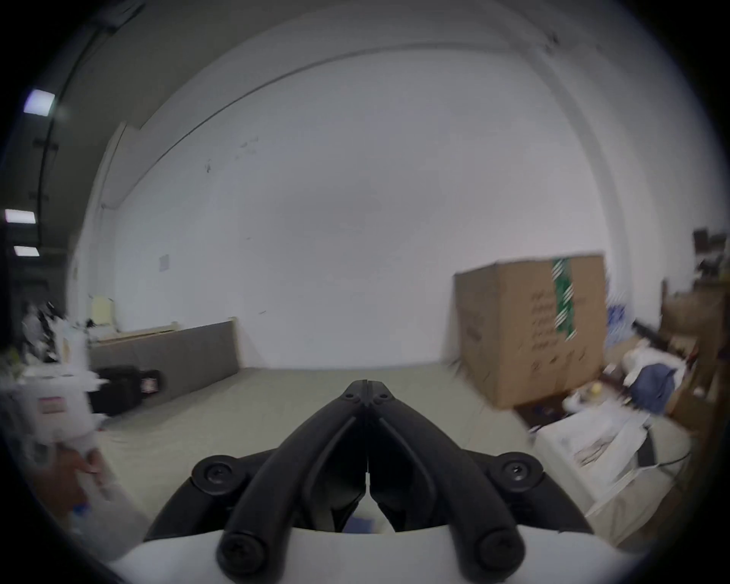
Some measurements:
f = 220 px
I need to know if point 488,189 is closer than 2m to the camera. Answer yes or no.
Yes
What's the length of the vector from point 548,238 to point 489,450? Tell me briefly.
It's about 1.3m.
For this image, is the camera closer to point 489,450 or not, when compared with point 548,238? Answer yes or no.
Yes
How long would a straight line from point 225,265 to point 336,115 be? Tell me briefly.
About 1.5m.
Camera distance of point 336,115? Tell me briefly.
It's 1.3m away.
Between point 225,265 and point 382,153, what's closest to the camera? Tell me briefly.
Should be point 382,153.
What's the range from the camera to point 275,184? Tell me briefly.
Point 275,184 sits about 1.4m away.
